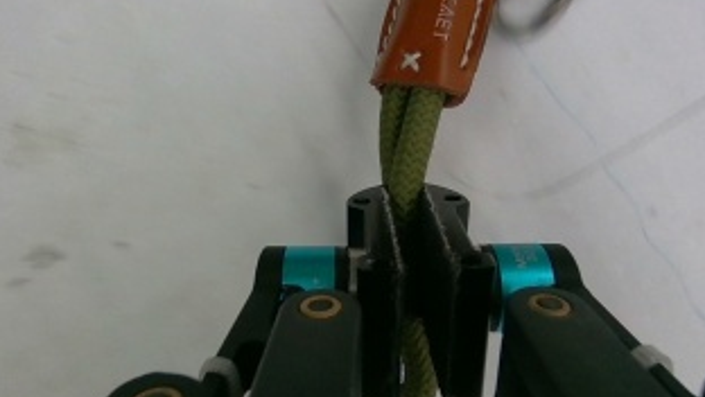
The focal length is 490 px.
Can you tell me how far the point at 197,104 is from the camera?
0.131 m

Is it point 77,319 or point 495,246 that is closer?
point 495,246

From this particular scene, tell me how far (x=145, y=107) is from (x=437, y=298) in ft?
0.310

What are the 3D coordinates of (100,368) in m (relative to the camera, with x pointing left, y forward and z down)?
(0.066, 0.126, 0.044)

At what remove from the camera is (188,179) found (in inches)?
5.10

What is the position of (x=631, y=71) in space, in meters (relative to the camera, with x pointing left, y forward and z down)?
(-0.074, 0.130, -0.034)

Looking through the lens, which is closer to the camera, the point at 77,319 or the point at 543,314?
the point at 543,314

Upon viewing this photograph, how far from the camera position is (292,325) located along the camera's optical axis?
65 mm

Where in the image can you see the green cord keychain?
(414, 152)

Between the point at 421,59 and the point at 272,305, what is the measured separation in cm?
5.0

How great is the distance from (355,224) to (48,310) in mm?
91

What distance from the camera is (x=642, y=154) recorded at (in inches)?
5.04

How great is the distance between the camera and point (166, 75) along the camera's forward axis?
13.2cm

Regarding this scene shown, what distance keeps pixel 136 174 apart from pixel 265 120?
3.7 cm

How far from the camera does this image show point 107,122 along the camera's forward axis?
0.131m

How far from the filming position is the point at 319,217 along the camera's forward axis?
128mm

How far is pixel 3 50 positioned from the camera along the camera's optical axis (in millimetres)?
133

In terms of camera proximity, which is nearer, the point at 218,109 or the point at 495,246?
the point at 495,246
